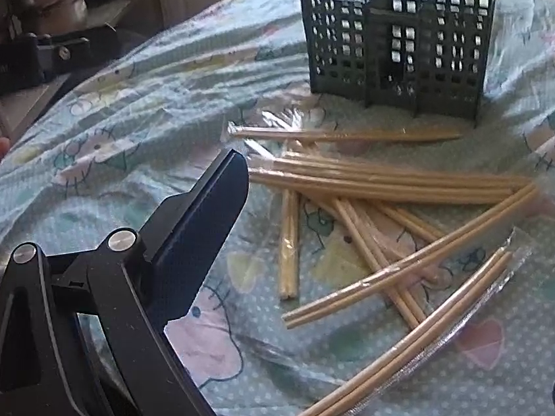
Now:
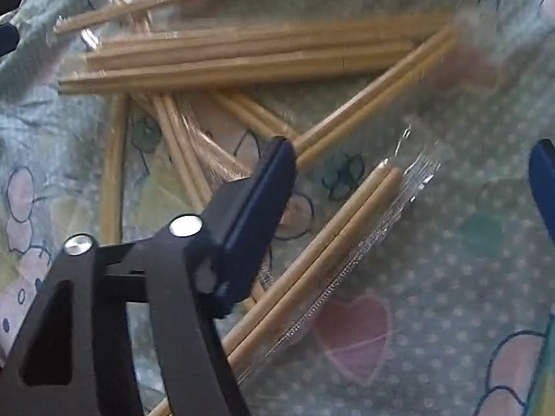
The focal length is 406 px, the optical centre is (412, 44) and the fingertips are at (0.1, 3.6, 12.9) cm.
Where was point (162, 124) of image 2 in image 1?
[342, 217]
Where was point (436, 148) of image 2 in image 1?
[529, 245]
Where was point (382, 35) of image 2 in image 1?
[493, 184]
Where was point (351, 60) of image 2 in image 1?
[475, 196]
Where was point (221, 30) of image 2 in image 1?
[379, 166]
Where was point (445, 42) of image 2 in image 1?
[530, 191]
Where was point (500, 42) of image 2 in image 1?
out of view
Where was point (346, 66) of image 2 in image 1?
[471, 199]
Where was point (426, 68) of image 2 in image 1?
[519, 205]
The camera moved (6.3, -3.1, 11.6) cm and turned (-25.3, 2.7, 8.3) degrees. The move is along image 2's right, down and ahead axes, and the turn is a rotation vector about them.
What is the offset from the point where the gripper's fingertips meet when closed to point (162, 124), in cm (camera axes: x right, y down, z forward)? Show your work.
In image 1: (342, 217)
Lens distortion: too large to triangulate
Depth: about 15.4 cm
Right of the camera: about -11.2 cm
Down from the camera: about 3.6 cm
From the fingertips = (right, down, depth) - fingertips = (-11.2, 3.6, 15.4) - (0.1, 3.6, 12.9) = (-11.3, 0.0, 2.5) cm
Is that point where the fingertips would close? no
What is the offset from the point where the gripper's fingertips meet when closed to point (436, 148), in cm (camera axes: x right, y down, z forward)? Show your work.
In image 1: (529, 245)
Lens distortion: too large to triangulate
Depth: about 15.2 cm
Right of the camera = (x - centre x) * depth / focal length = (436 - 412) * 15.2 / 406 = 0.9 cm
Down from the camera = (y - centre y) * depth / focal length = (148 - 44) * 15.2 / 406 = 3.9 cm
From the fingertips = (right, down, depth) - fingertips = (0.9, 3.9, 15.2) - (0.1, 3.6, 12.9) = (0.8, 0.3, 2.3) cm
Is that point where the fingertips would close? no
